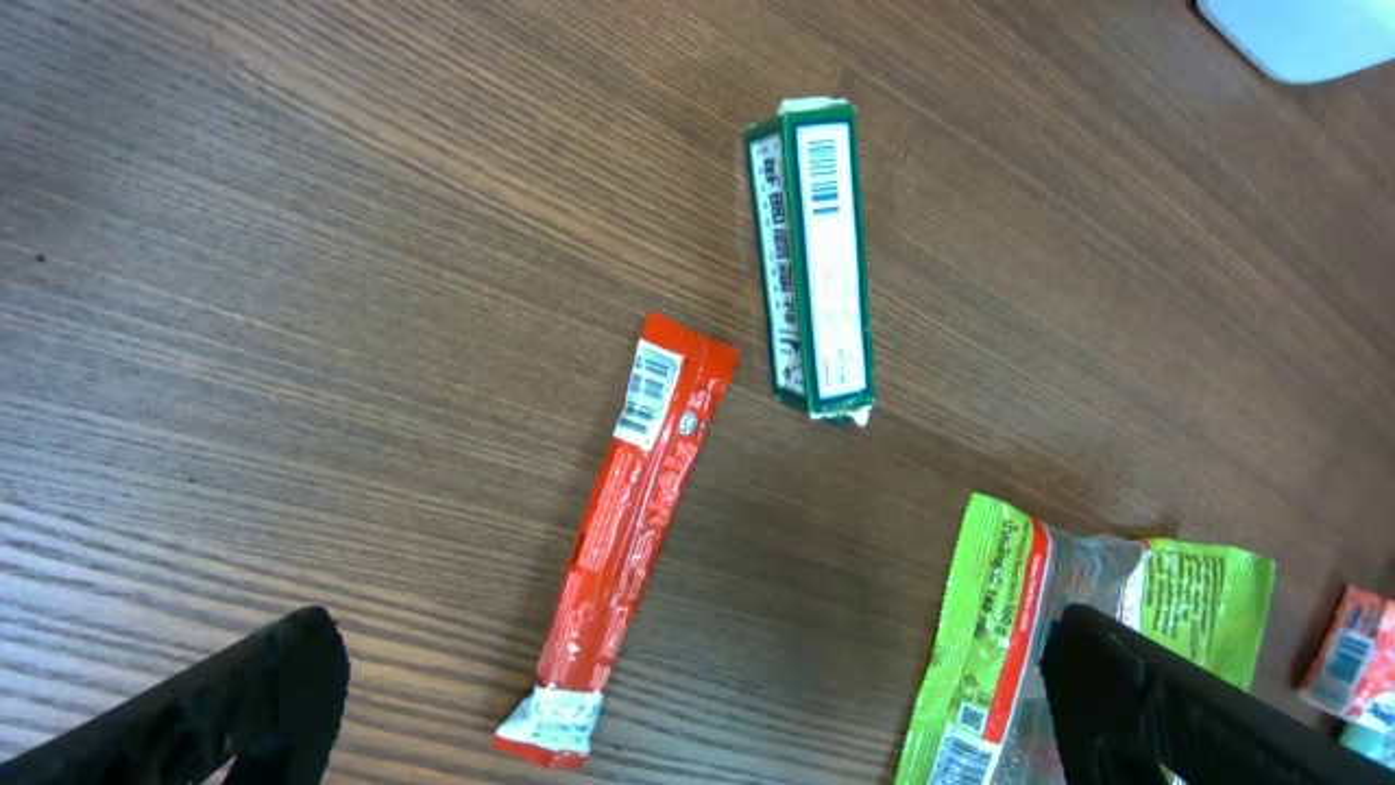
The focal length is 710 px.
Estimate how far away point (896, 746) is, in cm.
30.7
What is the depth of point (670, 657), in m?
0.259
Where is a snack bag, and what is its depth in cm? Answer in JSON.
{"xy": [1184, 589], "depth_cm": 33.5}
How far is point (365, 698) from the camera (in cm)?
22.1
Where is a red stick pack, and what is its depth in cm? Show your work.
Location: (685, 360)
Edge pixels: (580, 533), (654, 560)
Apparent size = √((654 − 580)² + (560 − 533)²) = 79 px
Real size ≈ 2.7 cm
Depth = focal length × real size ÷ apparent size = 710 × 2.7 ÷ 79 = 24.3 cm
